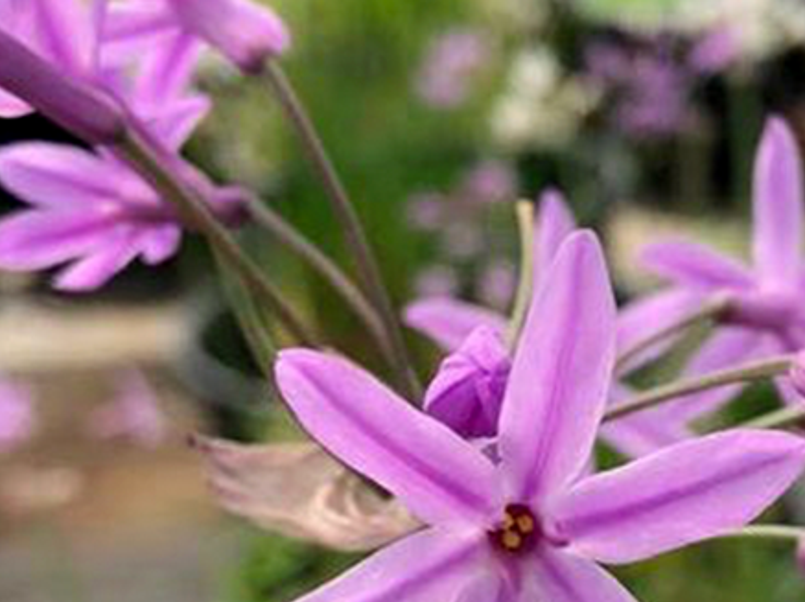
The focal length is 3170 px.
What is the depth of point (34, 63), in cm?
16.9
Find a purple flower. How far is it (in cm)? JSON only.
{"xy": [513, 555], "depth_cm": 15.5}
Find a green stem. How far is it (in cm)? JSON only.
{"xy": [352, 229], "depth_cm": 17.9}
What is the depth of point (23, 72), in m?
0.169
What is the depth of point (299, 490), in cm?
17.1
